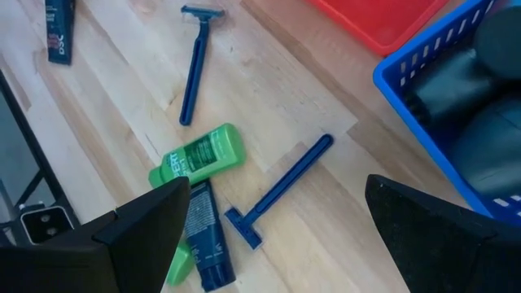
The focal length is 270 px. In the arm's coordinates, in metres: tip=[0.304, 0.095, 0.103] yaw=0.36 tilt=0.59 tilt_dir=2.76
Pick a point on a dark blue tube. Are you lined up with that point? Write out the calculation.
Dark blue tube: pixel (203, 228)
Spot straight below the gripper: (335, 172)
Error right in the image ~ -0.109 m
Error up in the image ~ -0.052 m
Image right, in the arm's axes = (cos(yaw), sin(yaw)) = (cos(0.36), sin(0.36)) = (0.936, 0.352)
Image up, in the arm's axes = (-sin(yaw), cos(yaw)) = (-0.352, 0.936)
Move = error right * image right + error up * image up = -0.109 * (0.936, 0.352) + (-0.052) * (-0.352, 0.936) = (-0.084, -0.087) m
Goal = tip + move = (0.304, 0.095) + (-0.084, -0.087) = (0.220, 0.008) m
Length of the move = sqrt((-0.084)**2 + (-0.087)**2) = 0.121 m
Lined up (within 0.02 m)? 0.121 >= 0.02, so no
